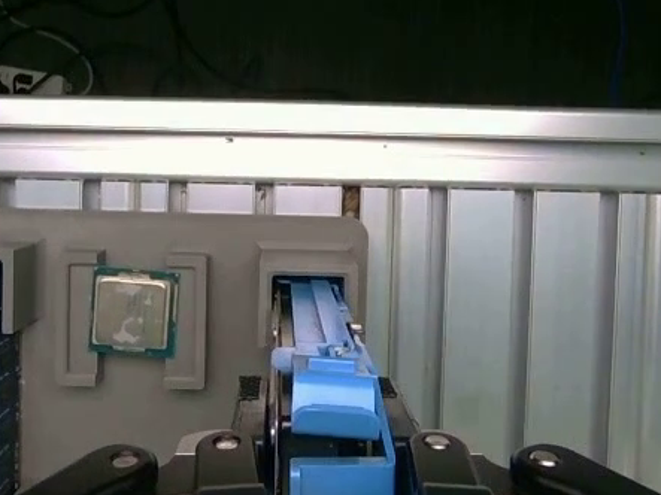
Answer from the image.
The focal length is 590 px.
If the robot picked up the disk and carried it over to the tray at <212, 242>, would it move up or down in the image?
up

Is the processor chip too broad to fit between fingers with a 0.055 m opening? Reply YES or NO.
NO

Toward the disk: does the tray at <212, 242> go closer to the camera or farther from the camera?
closer

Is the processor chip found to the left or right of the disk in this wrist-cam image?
left

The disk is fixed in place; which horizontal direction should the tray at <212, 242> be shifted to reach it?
right

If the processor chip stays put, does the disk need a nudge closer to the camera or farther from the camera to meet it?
farther

